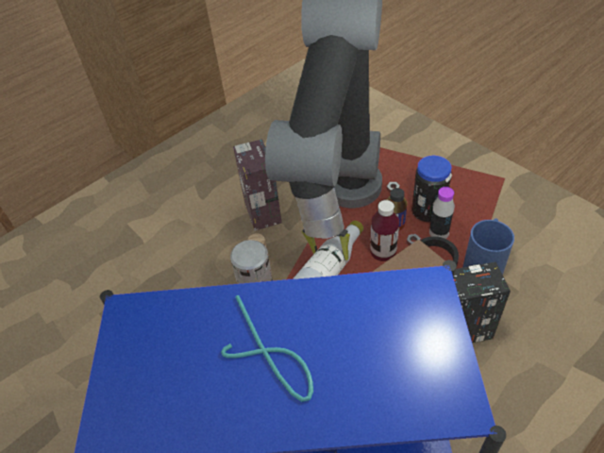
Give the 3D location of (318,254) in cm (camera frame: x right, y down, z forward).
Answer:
(3.1, 5.3, 107.9)

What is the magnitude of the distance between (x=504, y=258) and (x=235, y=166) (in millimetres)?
693

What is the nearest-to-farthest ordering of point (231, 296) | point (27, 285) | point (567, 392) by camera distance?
point (231, 296) → point (567, 392) → point (27, 285)

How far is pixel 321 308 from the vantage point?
0.807 m

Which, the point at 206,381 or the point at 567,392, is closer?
the point at 206,381

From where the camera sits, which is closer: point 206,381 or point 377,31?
point 206,381

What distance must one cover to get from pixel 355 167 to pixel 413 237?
0.653 ft

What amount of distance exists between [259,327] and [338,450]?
12.10 inches

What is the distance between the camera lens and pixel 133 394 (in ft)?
2.425

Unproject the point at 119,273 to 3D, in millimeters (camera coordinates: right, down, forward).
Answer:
(-400, 102, 1242)

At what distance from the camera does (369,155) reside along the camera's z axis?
1224 millimetres

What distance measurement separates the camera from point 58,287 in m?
1.227

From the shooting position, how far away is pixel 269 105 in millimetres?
1601

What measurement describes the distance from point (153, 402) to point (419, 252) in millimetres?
584

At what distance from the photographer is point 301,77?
0.951 m

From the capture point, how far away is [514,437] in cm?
95.4

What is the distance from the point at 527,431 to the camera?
0.958 meters

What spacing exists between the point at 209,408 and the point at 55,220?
2.735 feet

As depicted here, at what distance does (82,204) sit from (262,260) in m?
0.559

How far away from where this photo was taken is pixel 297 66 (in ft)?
5.637

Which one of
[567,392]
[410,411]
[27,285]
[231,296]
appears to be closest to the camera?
[410,411]

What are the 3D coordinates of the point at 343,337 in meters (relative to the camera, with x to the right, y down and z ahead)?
(0.056, 0.151, 0.774)

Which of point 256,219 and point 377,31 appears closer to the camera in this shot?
point 377,31
